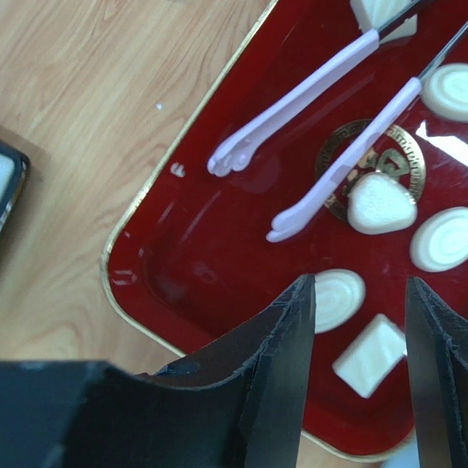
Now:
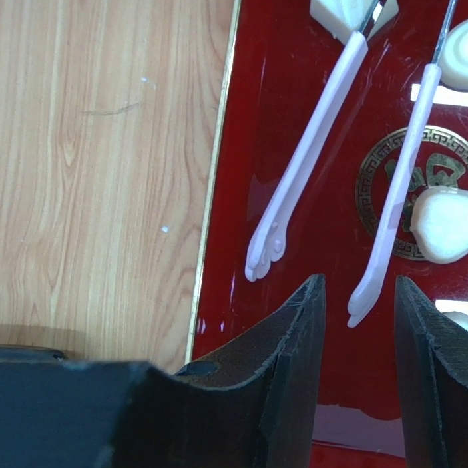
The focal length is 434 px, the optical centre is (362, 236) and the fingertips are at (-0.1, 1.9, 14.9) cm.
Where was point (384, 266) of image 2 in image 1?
[315, 207]
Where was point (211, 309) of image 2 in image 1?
[165, 184]
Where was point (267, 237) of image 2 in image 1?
[236, 146]
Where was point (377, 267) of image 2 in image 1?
[309, 203]
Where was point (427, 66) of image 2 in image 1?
[412, 78]
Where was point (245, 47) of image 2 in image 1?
[289, 0]
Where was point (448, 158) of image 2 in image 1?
[400, 157]
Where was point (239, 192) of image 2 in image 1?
[231, 104]
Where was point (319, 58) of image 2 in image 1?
[340, 35]
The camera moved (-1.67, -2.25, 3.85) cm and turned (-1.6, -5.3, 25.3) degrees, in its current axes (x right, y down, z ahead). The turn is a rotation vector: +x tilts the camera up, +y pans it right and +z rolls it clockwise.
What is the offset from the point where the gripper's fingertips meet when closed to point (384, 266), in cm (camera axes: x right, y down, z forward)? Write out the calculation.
In image 1: (315, 207)
Lens distortion: small
Without the rotation = (315, 207) rotated by (1.6, 5.3, -25.3) degrees = (344, 210)
Parallax in y = 210 − 266 = -56 px
Pixels from centre = 210 − 236 = -26 px
Depth = (focal length × move down − pixels from centre × move ahead) ÷ parallax = (434 × (-2.25) − (-26) × 3.85) ÷ (-56) = (-976.5 − (-100.1)) ÷ (-56) = -876.4 ÷ (-56) = 15.7 cm
Right of the camera = (x − centre x) × depth ÷ focal length = (384 − 362) × 15.7 ÷ 434 = 0.8 cm
Down from the camera = (y − centre y) × depth ÷ focal length = (266 − 236) × 15.7 ÷ 434 = 1.1 cm
From the fingertips = (right, down, depth) − fingertips = (0.8, 1.1, 15.7) − (-0.1, 1.9, 14.9) = (0.9, -0.8, 0.8) cm
Between the fingers? maybe
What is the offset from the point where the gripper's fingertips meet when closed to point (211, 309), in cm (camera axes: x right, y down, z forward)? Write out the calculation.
In image 1: (165, 184)
Lens distortion: small
Without the rotation = (165, 184) rotated by (1.6, 5.3, -25.3) degrees = (205, 252)
Parallax in y = 252 − 309 = -57 px
Pixels from centre = 252 − 236 = 16 px
Depth = (focal length × move down − pixels from centre × move ahead) ÷ parallax = (434 × (-2.25) − 16 × 3.85) ÷ (-57) = (-976.5 − 61.6) ÷ (-57) = -1038.1 ÷ (-57) = 18.2 cm
Right of the camera = (x − centre x) × depth ÷ focal length = (211 − 362) × 18.2 ÷ 434 = -6.3 cm
Down from the camera = (y − centre y) × depth ÷ focal length = (309 − 236) × 18.2 ÷ 434 = 3.1 cm
From the fingertips = (right, down, depth) − fingertips = (-6.3, 3.1, 18.2) − (-0.1, 1.9, 14.9) = (-6.2, 1.2, 3.3) cm
Between the fingers? no
